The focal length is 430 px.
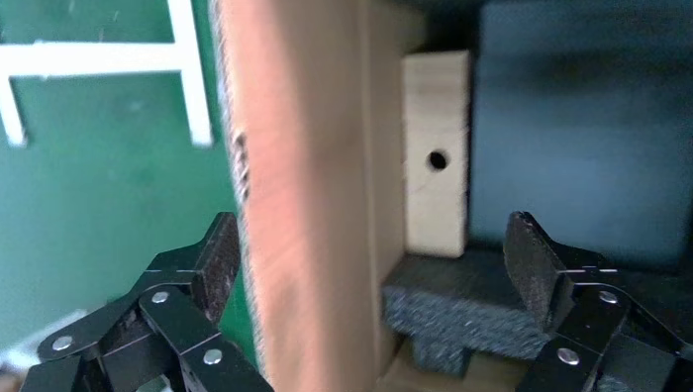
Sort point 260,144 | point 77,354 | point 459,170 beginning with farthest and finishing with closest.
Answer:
1. point 459,170
2. point 260,144
3. point 77,354

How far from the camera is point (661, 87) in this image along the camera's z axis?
29.5 cm

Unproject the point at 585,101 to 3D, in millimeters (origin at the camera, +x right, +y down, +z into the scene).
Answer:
(174, -69, 317)

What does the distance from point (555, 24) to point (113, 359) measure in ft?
1.087

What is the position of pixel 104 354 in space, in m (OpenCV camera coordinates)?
(-0.054, 0.035, 0.093)

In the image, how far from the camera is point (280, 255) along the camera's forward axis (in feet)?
0.721

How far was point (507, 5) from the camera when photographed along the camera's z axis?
1.031 ft

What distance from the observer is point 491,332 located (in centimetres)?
33.3

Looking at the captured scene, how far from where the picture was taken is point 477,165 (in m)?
0.367

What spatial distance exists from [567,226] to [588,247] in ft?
0.080

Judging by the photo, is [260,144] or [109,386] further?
[260,144]

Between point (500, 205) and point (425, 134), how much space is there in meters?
0.091

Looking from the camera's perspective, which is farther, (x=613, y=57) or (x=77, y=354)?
(x=613, y=57)

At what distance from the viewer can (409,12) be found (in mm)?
339

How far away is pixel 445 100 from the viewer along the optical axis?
13.31 inches

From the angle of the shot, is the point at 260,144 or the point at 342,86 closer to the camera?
the point at 260,144

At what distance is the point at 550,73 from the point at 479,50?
54 mm

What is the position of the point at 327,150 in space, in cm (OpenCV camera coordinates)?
(-1.1, -2.6, 25.3)

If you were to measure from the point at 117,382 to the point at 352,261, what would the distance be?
21.5 cm

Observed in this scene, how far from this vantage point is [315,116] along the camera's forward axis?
0.235m

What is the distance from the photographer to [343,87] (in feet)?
0.851

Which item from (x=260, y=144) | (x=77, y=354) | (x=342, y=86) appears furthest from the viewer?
(x=342, y=86)

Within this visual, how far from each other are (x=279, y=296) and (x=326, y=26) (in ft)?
0.478
